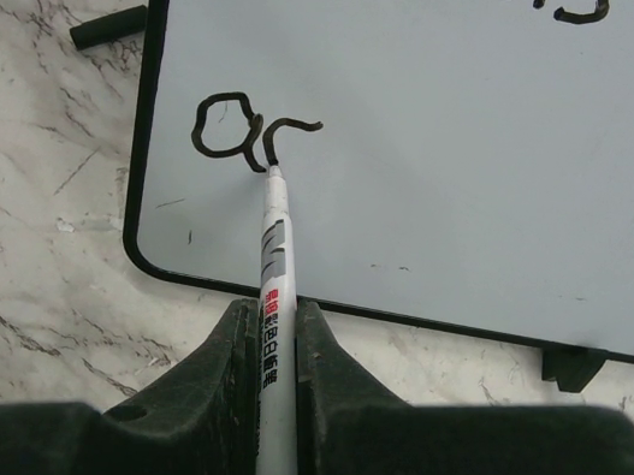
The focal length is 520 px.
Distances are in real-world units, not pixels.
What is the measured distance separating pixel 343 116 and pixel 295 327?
3.54 inches

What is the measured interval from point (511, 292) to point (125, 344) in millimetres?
180

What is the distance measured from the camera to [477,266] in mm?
235

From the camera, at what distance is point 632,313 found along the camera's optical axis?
0.258m

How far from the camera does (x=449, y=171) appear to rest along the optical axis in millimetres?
203

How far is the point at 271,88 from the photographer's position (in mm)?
180

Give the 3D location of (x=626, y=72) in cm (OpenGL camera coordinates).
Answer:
(10.6, 5.7, -18.3)

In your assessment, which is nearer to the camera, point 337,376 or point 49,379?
point 337,376

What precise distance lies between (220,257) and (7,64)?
146 mm

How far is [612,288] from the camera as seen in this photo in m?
0.246

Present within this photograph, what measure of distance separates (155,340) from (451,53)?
0.173 m

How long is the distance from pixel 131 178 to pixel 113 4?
0.439ft

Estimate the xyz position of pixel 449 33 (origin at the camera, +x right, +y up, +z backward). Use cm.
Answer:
(4.3, 6.6, -17.1)

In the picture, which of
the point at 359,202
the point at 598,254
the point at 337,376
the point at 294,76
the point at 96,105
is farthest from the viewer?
the point at 96,105

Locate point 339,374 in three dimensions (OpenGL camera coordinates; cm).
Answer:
(0.4, -2.4, -9.0)

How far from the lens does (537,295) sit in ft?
0.810

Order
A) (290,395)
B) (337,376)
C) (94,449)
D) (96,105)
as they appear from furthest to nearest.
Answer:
1. (96,105)
2. (290,395)
3. (337,376)
4. (94,449)

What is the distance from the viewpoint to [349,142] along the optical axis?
0.195 m

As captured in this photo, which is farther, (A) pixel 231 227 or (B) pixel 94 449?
(A) pixel 231 227

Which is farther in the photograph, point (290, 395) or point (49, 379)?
point (49, 379)

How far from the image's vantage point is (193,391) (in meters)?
0.082

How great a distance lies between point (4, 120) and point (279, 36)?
155 millimetres

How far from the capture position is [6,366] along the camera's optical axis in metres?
0.214
